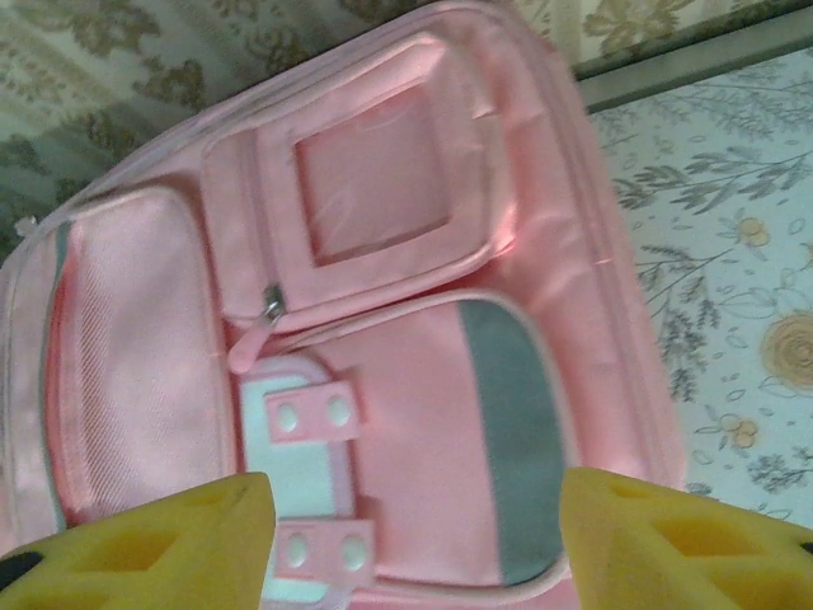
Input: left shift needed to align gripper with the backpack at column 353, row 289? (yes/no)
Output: Yes.
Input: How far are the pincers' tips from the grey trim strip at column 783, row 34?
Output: Approx. 360 mm.
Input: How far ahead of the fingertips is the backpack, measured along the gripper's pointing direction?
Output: Approx. 141 mm.
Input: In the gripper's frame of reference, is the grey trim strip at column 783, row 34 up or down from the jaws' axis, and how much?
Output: 94 mm up.
